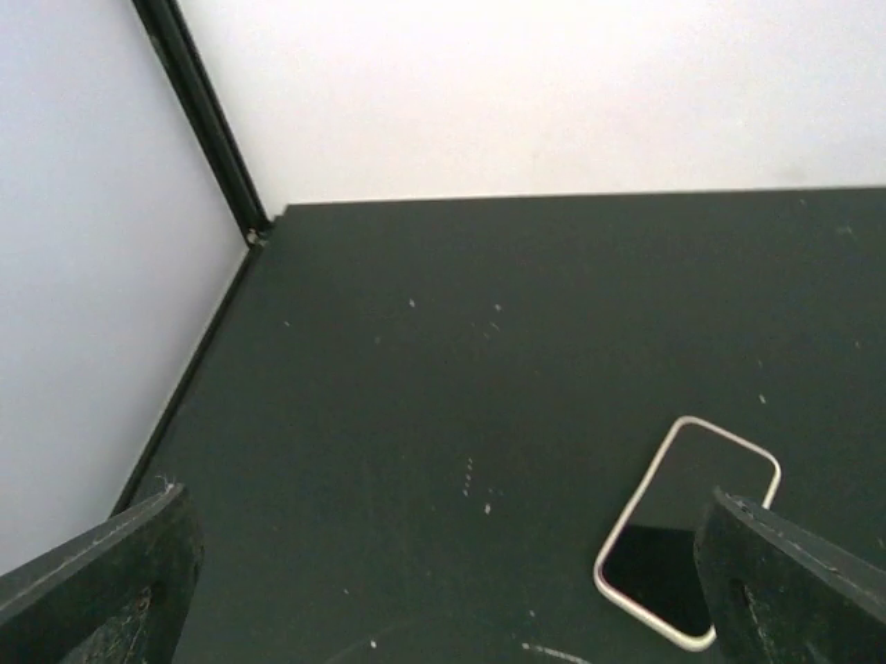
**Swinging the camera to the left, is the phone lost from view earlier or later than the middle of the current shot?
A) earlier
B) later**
A

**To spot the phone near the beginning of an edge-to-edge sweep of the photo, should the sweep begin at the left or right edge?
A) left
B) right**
B

